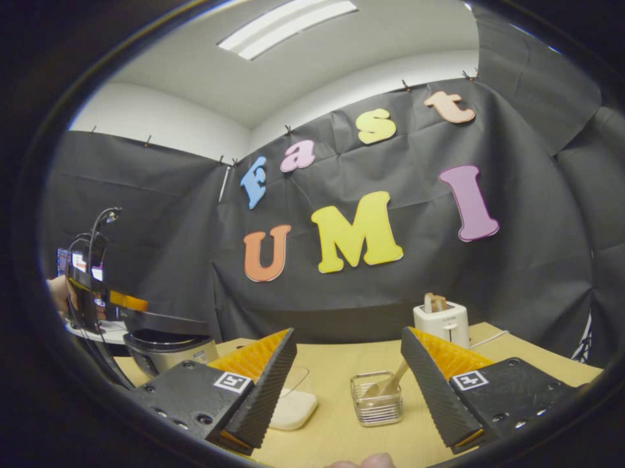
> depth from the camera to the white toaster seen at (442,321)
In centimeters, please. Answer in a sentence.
The white toaster seen at (442,321) sits 39.8 cm from the camera.
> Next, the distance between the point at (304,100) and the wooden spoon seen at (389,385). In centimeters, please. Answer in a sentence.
The straight-line distance between the point at (304,100) and the wooden spoon seen at (389,385) is 287.2 cm.
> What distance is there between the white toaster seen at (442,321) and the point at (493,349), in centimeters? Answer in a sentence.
The actual distance between the white toaster seen at (442,321) and the point at (493,349) is close to 20.4 cm.
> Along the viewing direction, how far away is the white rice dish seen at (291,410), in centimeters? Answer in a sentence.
The camera sees the white rice dish seen at (291,410) at a depth of 25.8 cm.
